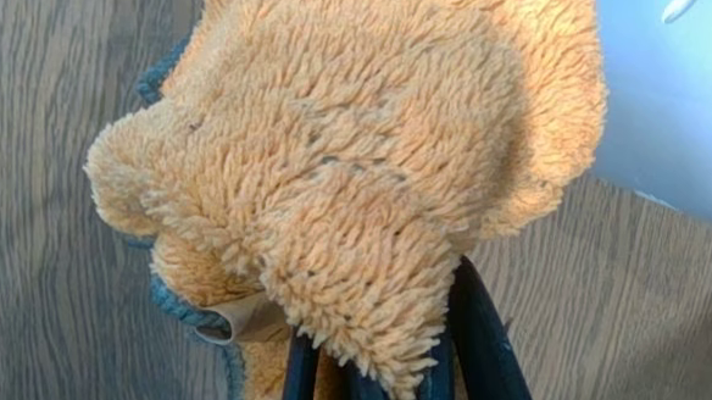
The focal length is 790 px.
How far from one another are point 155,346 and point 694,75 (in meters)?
0.318

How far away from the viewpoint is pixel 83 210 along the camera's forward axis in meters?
0.411

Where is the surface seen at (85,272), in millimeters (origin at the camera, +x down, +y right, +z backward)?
(39, -148, -420)

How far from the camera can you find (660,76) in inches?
8.92

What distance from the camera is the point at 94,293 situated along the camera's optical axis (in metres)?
0.423

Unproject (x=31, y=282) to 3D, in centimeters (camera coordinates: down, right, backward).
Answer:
(4.5, -17.9, -42.2)

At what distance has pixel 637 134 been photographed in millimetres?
239

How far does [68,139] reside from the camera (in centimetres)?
40.0

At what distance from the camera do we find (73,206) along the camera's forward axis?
1.346 ft

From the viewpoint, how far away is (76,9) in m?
0.381

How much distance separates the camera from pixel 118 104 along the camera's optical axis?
1.294 ft

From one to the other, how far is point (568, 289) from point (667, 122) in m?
0.224

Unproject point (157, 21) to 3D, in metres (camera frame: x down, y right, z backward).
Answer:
(-0.084, -0.095, -0.382)

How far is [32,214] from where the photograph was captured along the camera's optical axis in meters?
0.411

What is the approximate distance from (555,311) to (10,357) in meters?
0.310

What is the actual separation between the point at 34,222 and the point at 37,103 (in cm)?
6.4
